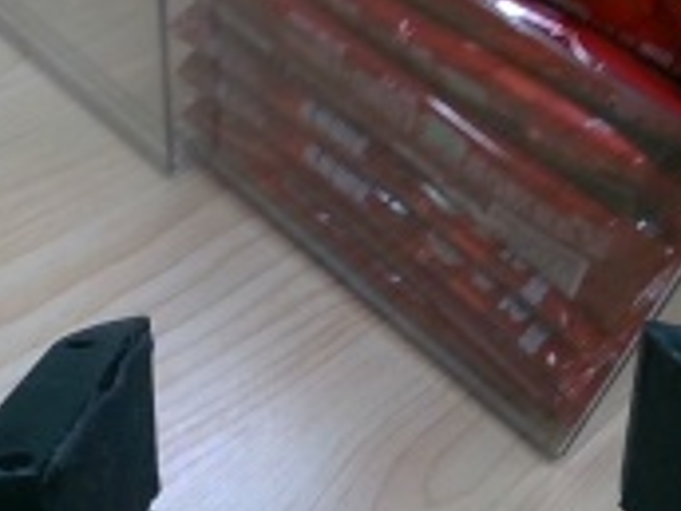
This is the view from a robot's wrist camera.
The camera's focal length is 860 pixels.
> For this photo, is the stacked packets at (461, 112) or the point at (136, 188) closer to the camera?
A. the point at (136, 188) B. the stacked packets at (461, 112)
B. the stacked packets at (461, 112)
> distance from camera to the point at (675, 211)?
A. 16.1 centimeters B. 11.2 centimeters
A. 16.1 centimeters
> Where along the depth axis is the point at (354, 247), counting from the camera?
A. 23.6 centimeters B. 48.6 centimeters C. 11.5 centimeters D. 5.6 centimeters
A. 23.6 centimeters
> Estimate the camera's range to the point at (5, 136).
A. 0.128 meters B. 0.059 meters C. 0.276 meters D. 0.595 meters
C. 0.276 meters
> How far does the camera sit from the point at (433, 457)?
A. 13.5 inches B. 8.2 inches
B. 8.2 inches
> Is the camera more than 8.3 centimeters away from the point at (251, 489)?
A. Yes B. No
A. Yes
